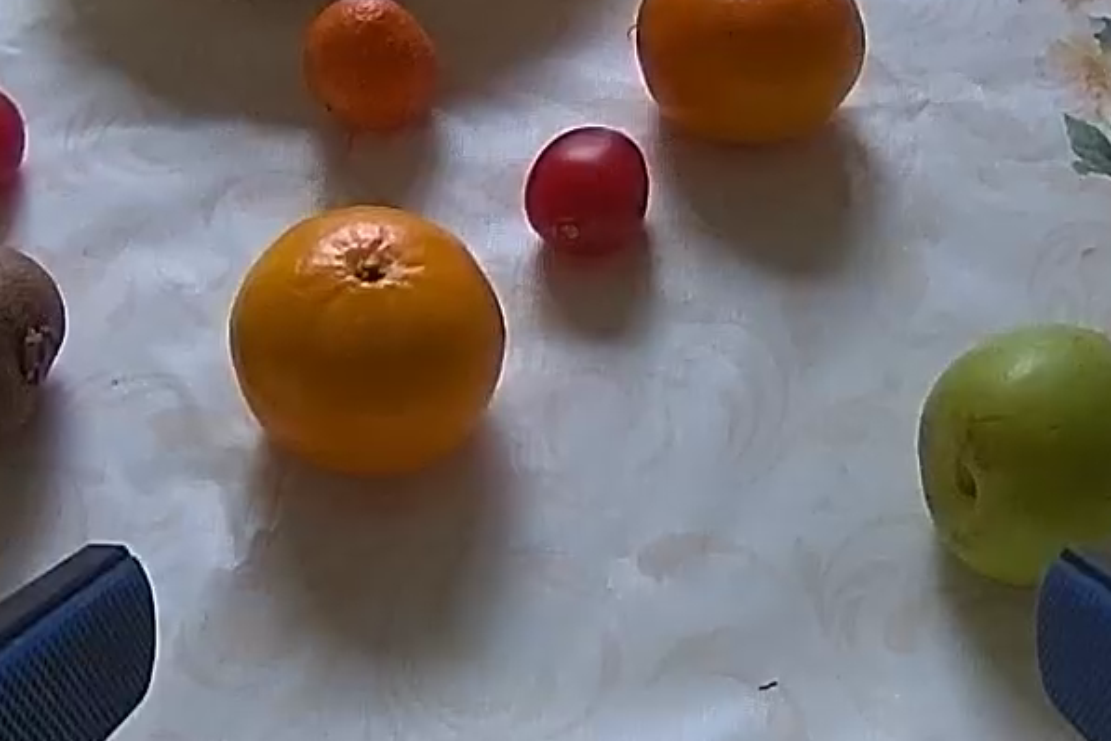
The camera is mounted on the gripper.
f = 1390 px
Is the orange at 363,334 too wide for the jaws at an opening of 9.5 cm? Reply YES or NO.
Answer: NO.
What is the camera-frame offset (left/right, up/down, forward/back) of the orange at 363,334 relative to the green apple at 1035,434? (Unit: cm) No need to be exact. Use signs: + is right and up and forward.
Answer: -13, +2, +2
